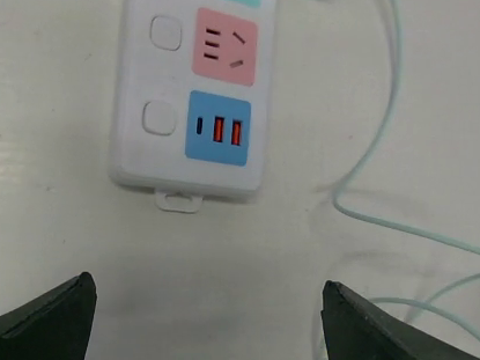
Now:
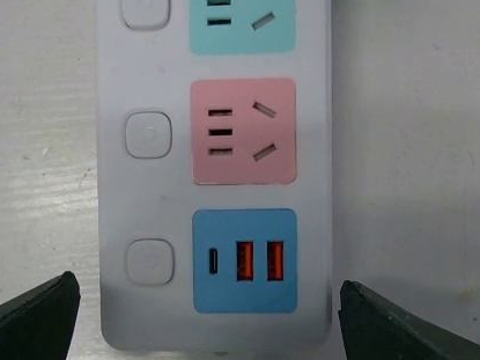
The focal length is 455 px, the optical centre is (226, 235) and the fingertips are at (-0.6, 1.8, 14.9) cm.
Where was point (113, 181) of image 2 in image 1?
[139, 58]
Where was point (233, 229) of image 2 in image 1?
[214, 107]
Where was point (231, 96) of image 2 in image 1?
[221, 24]
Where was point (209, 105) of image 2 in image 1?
[207, 26]
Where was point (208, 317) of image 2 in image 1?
[191, 161]
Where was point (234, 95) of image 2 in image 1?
[222, 23]
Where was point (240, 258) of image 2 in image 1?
[215, 127]
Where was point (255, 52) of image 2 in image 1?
[237, 1]
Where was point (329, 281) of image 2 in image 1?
[265, 152]
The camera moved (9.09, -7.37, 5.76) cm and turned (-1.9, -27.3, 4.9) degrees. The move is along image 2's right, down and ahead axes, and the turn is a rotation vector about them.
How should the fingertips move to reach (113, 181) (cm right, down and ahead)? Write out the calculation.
Same point in image 1: (139, 58)
Lens distortion: small
With the camera's turn undone = (139, 58) rotated by (1.9, 27.3, -4.9) degrees = (344, 36)
Disparity in x = 344 - 113 = 231 px
Pixels from centre = 344 - 226 = 118 px
Depth = (focal length × move right - pixels from centre × move ahead) / disparity = (455 × 9.09 - 118 × 5.76) / 231 = (4135.95 - 679.68) / 231 = 3456.27 / 231 = 15.0 cm
Right of the camera = (x - centre x) × depth / focal length = (113 - 226) × 15.0 / 455 = -3.7 cm
Down from the camera = (y - centre y) × depth / focal length = (181 - 235) × 15.0 / 455 = -1.8 cm
Offset = (right, down, depth) - fingertips = (-3.7, -1.8, 15.0) - (-0.6, 1.8, 14.9) = (-3.1, -3.6, 0.1) cm
Between the fingers? no
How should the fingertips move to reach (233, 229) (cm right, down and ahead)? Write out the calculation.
Same point in image 1: (214, 107)
Lens distortion: small
With the camera's turn undone = (214, 107) rotated by (1.9, 27.3, -4.9) degrees = (433, 68)
Disparity in x = 433 - 233 = 200 px
Pixels from centre = 433 - 226 = 207 px
Depth = (focal length × move right - pixels from centre × move ahead) / disparity = (455 × 9.09 - 207 × 5.76) / 200 = (4135.95 - 1192.32) / 200 = 2943.63 / 200 = 14.7 cm
Right of the camera = (x - centre x) × depth / focal length = (233 - 226) × 14.7 / 455 = 0.2 cm
Down from the camera = (y - centre y) × depth / focal length = (229 - 235) × 14.7 / 455 = -0.2 cm
Offset = (right, down, depth) - fingertips = (0.2, -0.2, 14.7) - (-0.6, 1.8, 14.9) = (0.8, -2.0, -0.2) cm
Between the fingers? maybe
